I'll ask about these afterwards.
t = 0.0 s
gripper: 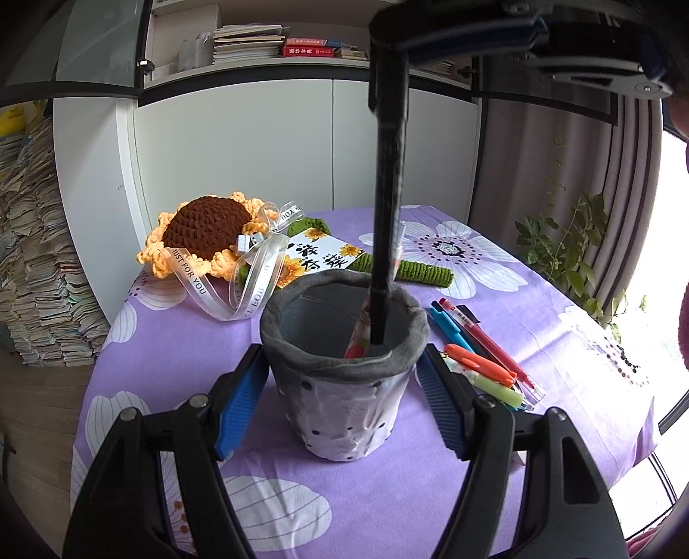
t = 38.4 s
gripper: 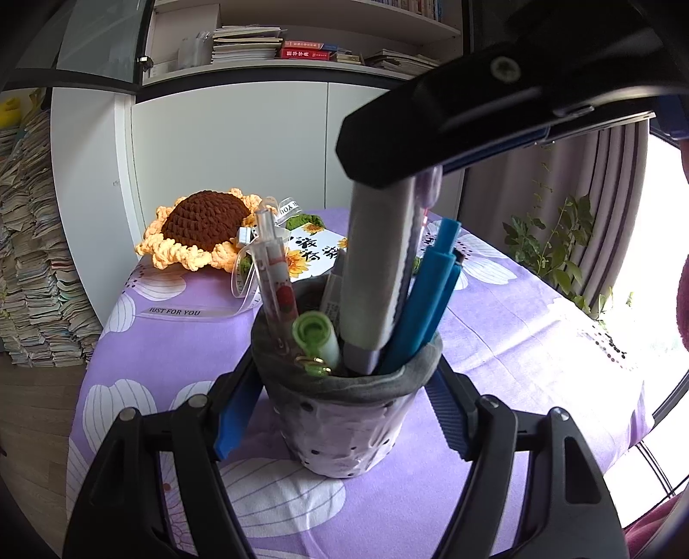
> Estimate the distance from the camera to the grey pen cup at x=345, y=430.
About 3.2 inches from the camera.
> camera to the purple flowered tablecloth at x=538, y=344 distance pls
It's about 8.5 inches away.
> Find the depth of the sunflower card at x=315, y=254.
It's about 11.6 inches away.
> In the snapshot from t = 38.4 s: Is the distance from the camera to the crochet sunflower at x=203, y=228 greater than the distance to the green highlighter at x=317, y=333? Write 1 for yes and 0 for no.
1
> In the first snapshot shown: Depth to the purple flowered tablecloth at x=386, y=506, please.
4.3 inches.
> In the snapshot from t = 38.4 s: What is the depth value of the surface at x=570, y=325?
Estimated at 9.3 inches.
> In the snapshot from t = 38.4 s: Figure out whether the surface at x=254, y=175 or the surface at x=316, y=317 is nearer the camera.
The surface at x=316, y=317 is nearer the lens.
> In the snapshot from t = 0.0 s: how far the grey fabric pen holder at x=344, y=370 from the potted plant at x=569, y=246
They're about 30.2 inches apart.
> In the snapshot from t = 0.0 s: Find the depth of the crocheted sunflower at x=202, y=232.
Its depth is about 11.0 inches.
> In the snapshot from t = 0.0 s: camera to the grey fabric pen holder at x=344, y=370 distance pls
About 3.3 inches.
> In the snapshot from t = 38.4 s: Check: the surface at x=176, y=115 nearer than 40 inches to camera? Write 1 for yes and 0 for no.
1
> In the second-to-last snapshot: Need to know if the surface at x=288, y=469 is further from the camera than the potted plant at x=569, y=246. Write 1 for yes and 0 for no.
0
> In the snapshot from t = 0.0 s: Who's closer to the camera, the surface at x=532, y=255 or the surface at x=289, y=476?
the surface at x=289, y=476
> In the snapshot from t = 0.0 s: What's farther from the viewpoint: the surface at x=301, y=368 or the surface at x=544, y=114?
My answer is the surface at x=544, y=114.
